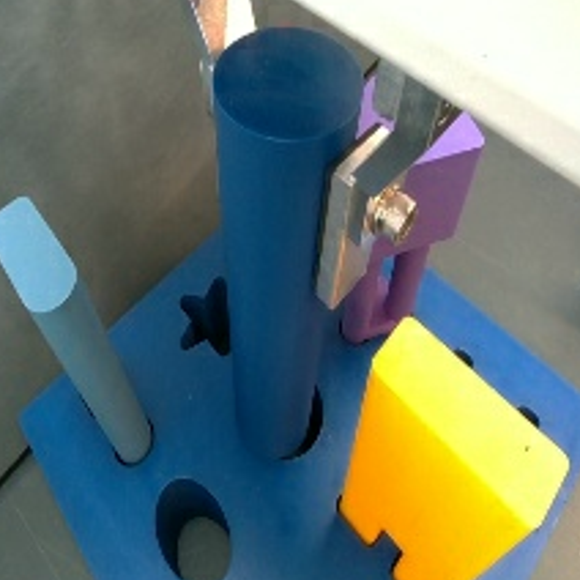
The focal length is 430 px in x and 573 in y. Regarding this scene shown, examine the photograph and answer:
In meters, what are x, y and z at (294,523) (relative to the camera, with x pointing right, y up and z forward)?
(0.002, -0.086, 0.206)

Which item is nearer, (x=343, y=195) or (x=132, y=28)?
(x=343, y=195)

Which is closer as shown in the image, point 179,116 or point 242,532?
point 242,532

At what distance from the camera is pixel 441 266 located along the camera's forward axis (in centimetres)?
35.0

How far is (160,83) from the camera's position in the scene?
332 millimetres

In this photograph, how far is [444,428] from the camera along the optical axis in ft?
0.399

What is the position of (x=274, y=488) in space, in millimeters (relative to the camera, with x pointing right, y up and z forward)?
(-8, -76, 214)

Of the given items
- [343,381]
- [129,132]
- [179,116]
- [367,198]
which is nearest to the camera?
[367,198]

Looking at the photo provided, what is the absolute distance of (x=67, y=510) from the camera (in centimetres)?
20.8

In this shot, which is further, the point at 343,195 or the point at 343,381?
the point at 343,381

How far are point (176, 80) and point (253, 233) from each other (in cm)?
24.7

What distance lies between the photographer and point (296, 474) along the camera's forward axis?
0.218 metres

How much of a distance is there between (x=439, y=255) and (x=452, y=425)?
0.249m

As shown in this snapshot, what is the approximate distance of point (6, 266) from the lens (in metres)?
0.152

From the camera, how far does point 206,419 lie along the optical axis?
0.232m

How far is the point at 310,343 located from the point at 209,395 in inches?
3.50

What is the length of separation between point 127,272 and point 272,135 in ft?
0.762

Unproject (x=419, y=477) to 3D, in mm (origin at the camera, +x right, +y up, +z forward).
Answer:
(42, -45, 138)

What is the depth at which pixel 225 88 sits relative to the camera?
0.122 m

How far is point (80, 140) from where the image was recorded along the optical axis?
0.296 metres

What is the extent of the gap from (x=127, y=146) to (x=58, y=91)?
0.052m

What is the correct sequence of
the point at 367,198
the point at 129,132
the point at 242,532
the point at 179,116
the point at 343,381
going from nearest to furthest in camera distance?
the point at 367,198, the point at 242,532, the point at 343,381, the point at 129,132, the point at 179,116

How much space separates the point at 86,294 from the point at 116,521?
100 mm
